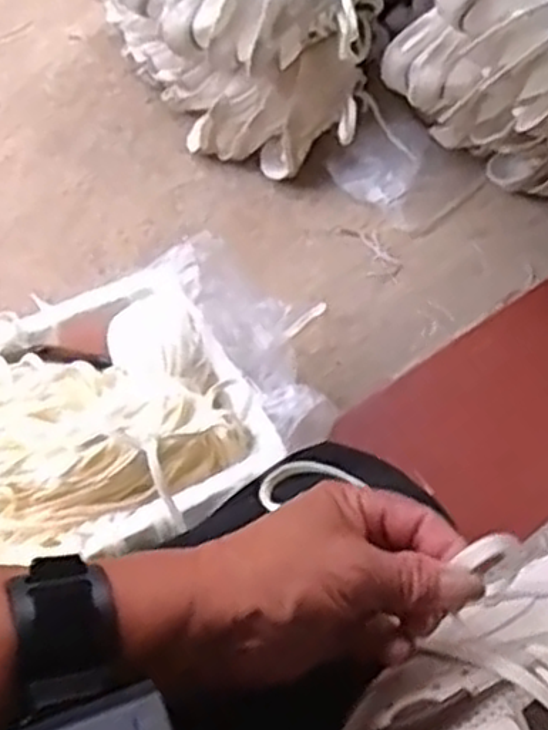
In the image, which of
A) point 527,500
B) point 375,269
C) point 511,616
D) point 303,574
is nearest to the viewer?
point 303,574

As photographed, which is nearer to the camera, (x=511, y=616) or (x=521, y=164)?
(x=511, y=616)

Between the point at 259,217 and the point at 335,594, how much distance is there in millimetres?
837

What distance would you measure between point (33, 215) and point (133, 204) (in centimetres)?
11.9

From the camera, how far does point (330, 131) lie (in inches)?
45.51

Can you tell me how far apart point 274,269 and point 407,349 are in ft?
0.66

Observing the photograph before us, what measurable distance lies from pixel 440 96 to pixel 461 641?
75.5 cm

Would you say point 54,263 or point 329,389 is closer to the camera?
point 329,389

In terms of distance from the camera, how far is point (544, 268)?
1.09m

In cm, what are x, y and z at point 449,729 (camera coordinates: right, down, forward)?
(7.6, 15.8, 39.5)

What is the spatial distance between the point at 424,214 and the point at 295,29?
0.841 feet

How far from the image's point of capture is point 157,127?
1222 mm

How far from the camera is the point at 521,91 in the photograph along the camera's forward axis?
948 mm

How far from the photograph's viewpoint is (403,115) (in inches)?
46.03

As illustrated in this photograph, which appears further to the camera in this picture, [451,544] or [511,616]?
[511,616]

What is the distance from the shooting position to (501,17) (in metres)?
0.93

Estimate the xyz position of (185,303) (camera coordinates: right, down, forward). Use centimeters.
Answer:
(-7.5, -5.2, 81.9)

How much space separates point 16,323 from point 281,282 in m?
0.36

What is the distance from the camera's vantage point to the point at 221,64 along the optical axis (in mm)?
1108

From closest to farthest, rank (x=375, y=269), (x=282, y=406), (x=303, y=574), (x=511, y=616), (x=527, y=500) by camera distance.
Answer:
1. (x=303, y=574)
2. (x=511, y=616)
3. (x=282, y=406)
4. (x=527, y=500)
5. (x=375, y=269)

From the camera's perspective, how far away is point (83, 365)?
813 millimetres

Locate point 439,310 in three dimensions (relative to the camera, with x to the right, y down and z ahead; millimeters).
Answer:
(187, -60, 1053)

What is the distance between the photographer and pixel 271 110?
113.0 centimetres
